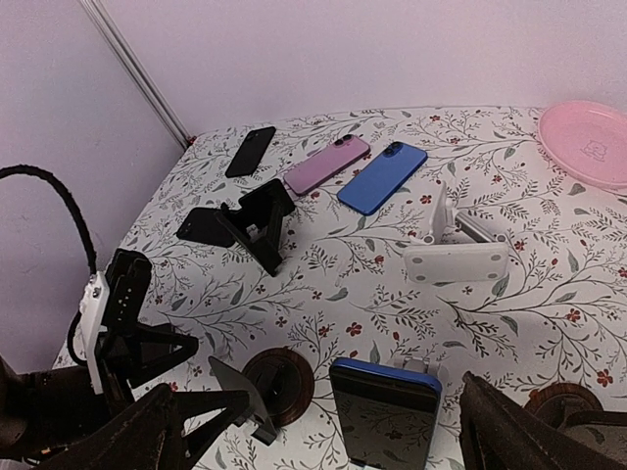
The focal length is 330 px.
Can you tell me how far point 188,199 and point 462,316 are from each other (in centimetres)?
55.4

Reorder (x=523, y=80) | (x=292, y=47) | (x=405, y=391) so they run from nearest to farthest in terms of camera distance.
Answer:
1. (x=405, y=391)
2. (x=523, y=80)
3. (x=292, y=47)

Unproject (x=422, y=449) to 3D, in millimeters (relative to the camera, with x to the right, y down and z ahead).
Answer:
(78, 156, 197)

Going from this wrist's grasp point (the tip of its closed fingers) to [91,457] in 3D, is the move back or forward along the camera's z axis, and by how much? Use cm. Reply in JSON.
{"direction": "back", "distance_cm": 4.2}

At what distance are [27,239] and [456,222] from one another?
77.2cm

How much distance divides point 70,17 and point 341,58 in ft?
2.08

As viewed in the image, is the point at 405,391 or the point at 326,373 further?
the point at 326,373

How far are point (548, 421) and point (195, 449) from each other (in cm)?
29.1

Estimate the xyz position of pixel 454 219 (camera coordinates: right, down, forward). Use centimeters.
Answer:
(15.8, -1.5, 35.6)

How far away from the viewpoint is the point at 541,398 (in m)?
0.23

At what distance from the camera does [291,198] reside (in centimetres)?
49.4

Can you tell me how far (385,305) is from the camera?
1.189 feet

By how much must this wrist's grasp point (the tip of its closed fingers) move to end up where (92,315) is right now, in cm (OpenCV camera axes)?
(-13.8, -0.2, 7.6)

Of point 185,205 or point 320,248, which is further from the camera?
point 185,205

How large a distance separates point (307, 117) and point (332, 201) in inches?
10.96

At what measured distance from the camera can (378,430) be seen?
0.670ft

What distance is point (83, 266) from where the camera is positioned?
2.106 feet

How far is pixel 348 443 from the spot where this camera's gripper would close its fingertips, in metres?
0.19

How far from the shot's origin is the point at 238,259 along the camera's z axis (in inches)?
19.24

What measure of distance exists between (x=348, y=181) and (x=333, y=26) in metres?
0.28

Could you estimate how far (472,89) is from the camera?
1.635ft

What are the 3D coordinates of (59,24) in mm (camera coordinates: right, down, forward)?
(-568, -463, 489)

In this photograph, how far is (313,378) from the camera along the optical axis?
33.5cm

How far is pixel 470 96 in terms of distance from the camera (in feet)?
1.68

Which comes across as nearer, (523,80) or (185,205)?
(523,80)

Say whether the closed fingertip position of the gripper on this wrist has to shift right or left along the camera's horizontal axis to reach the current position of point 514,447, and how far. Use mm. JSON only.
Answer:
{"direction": "right", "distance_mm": 48}

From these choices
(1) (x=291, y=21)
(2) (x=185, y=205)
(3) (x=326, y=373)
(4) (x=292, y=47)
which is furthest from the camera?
(2) (x=185, y=205)
